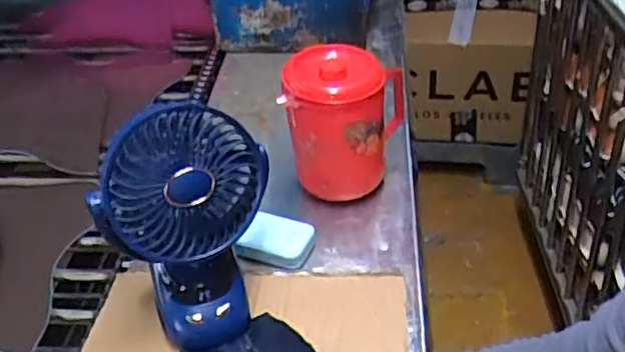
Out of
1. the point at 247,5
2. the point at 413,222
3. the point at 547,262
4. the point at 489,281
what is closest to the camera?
the point at 413,222

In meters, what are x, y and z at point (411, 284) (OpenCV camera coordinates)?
(0.100, 0.110, 0.670)

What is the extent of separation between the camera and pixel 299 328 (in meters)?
0.63

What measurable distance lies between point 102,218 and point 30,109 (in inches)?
21.74

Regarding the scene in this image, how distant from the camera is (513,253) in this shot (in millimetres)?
1667

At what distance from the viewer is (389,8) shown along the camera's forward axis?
3.752ft

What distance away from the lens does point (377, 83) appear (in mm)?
690

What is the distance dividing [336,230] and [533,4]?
1201mm

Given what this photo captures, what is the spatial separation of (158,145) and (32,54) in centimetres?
74.6

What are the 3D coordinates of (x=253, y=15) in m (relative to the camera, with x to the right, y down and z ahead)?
(-0.091, -0.250, 1.031)

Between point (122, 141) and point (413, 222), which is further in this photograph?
point (413, 222)

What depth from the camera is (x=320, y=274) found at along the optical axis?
2.235 ft

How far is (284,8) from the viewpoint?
1.03m

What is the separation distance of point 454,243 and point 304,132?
1029mm

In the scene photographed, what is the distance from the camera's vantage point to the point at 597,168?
3.743 ft

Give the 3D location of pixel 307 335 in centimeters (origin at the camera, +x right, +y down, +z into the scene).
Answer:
(-0.4, 14.9, 62.1)

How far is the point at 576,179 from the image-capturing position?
1243 mm

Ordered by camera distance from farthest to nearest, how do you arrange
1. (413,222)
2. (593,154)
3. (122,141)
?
(593,154) > (413,222) > (122,141)

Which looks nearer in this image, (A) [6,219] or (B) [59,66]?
(A) [6,219]

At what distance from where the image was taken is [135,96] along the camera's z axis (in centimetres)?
103.9

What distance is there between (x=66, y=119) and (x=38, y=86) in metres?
0.09

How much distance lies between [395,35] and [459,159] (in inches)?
29.88

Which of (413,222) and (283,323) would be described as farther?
(413,222)
